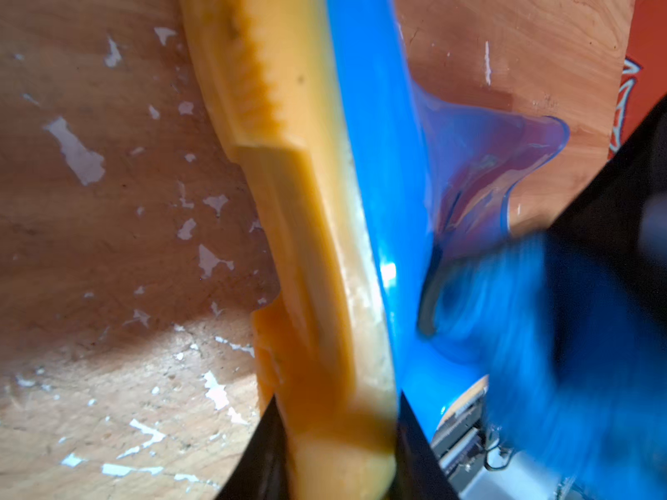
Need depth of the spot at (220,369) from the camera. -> About 13 cm.
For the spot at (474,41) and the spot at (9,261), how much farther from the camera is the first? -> About 11 cm.
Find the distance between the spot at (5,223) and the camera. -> About 9 cm.
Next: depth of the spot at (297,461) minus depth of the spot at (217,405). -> About -7 cm.
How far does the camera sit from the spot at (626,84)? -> About 45 cm.
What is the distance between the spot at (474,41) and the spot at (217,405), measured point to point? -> About 27 cm.
